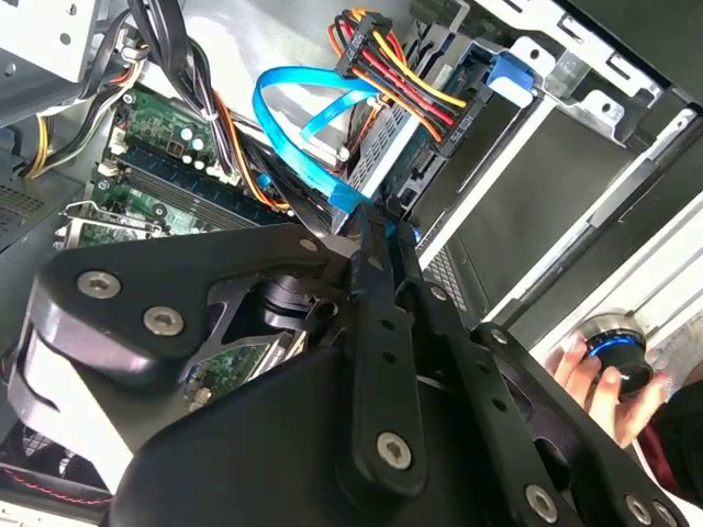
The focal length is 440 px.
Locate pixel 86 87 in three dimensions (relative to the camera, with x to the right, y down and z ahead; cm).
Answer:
(-13.7, -9.1, 22.5)

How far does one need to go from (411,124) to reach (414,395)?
12.7 centimetres

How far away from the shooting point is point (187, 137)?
11.78 inches

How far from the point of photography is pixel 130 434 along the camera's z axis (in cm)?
6.1

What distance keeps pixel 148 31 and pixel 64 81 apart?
0.174ft

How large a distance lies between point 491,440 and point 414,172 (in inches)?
4.96

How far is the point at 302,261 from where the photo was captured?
10.5 cm

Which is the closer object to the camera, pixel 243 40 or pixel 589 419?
pixel 589 419

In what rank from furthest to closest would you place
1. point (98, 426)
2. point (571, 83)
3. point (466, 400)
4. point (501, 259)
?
point (501, 259) → point (571, 83) → point (466, 400) → point (98, 426)

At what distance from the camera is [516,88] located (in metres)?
0.153

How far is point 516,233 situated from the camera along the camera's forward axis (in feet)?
0.824

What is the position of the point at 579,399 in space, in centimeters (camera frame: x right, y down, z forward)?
(21.4, 12.8, 40.2)

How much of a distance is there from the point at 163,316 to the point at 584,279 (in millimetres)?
173

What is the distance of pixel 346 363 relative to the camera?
8.0 cm

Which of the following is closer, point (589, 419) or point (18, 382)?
point (18, 382)

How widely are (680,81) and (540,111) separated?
1.69 inches

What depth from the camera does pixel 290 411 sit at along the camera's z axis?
0.069 meters

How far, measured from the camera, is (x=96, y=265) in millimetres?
72

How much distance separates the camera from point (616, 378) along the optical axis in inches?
15.36

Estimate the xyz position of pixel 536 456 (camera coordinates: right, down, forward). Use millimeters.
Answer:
(33, 34, 75)

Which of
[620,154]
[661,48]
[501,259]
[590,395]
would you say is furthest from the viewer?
[590,395]

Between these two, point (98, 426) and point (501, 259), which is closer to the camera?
point (98, 426)

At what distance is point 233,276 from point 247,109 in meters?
0.257
